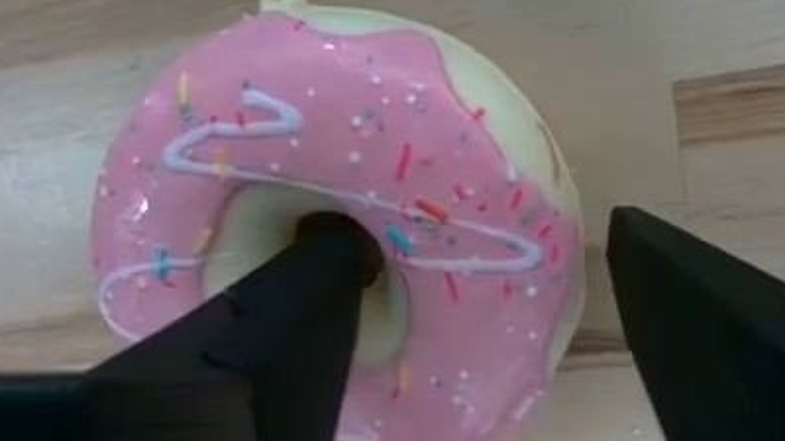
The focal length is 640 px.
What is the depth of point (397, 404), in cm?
10.2
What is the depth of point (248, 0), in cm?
12.4
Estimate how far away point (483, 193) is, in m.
0.091
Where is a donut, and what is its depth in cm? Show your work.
Position in the image: (328, 108)
Edges: (148, 91), (553, 368)
Apparent size = sqrt((553 - 148)**2 + (368 - 91)**2) = 491 px
Actual size ~ 7.5 cm
Distance = focal length * actual size / apparent size = 640 * 7.5 / 491 = 9.8 cm
